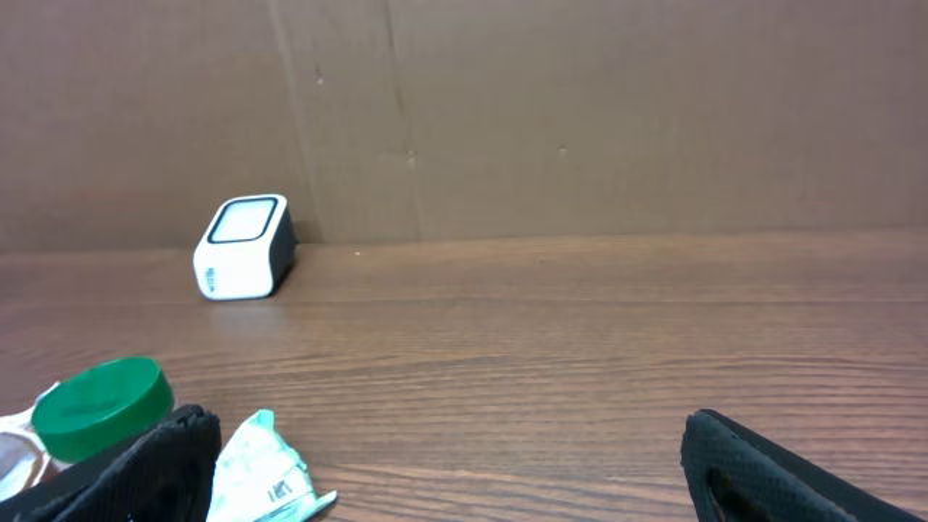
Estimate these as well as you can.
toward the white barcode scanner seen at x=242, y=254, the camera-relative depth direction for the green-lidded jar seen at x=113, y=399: farther
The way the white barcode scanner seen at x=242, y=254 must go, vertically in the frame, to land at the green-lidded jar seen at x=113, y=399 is down.
